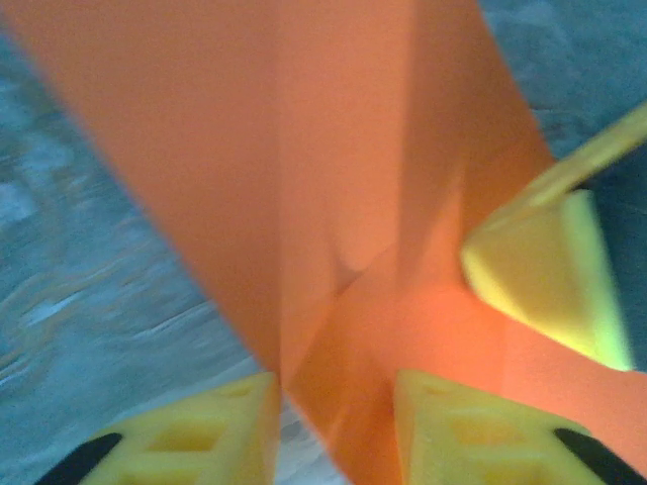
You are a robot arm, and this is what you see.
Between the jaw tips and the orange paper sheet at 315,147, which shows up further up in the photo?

the orange paper sheet at 315,147

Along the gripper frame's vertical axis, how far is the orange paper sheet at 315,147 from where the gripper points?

up by 5.1 cm

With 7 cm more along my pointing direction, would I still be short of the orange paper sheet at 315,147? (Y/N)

N

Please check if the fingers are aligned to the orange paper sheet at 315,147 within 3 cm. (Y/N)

N

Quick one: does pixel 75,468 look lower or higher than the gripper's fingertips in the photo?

lower

